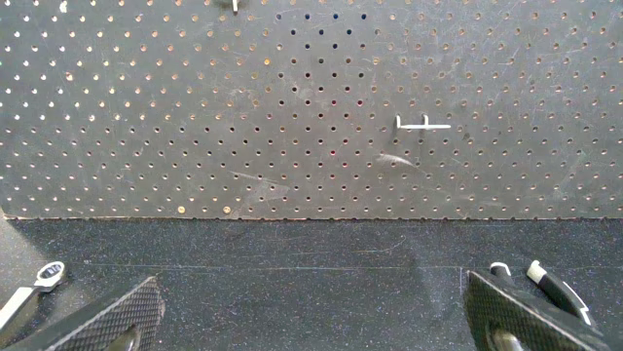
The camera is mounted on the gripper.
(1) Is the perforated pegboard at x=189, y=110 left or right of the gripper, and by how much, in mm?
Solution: 132 millimeters left.
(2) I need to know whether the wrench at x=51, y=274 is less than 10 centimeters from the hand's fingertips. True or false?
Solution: False.
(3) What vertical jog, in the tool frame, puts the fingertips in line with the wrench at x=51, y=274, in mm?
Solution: 137 millimeters down.
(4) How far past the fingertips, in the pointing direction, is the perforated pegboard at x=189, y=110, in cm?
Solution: 24 centimeters.
